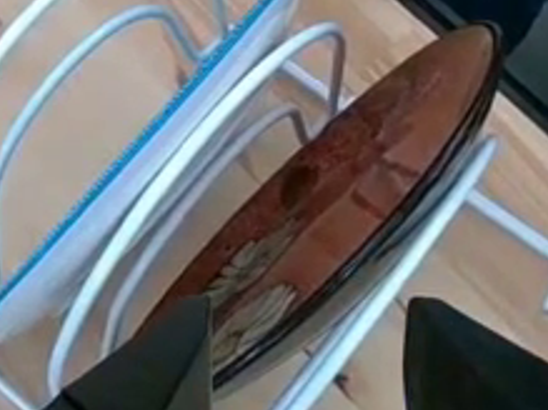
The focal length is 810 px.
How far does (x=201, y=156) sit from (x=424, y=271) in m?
0.221

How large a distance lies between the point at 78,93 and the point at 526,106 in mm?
256

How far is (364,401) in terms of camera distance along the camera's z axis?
16.13 inches

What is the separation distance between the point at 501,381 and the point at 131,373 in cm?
3.6

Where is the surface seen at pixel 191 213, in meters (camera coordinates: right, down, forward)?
(-0.045, 0.005, 0.434)

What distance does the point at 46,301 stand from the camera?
256 millimetres

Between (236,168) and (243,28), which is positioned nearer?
(243,28)

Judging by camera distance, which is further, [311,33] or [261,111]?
[261,111]

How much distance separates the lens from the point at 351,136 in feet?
1.144

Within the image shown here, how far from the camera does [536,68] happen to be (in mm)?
1256

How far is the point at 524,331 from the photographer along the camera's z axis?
16.90 inches

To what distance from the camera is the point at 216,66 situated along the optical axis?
246mm

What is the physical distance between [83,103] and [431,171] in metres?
0.268

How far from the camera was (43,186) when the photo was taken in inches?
17.07

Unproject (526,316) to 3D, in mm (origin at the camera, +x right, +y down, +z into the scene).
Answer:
(130, 58, 432)

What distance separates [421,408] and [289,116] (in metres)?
0.353

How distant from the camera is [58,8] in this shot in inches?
18.58

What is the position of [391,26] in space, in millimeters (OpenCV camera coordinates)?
(68, -106, 487)

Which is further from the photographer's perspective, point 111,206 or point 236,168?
point 236,168

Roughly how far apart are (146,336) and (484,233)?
37.8cm

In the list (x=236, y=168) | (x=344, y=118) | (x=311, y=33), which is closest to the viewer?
(x=311, y=33)

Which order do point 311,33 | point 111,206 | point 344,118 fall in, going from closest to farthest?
point 111,206, point 311,33, point 344,118

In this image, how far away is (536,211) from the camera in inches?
17.84
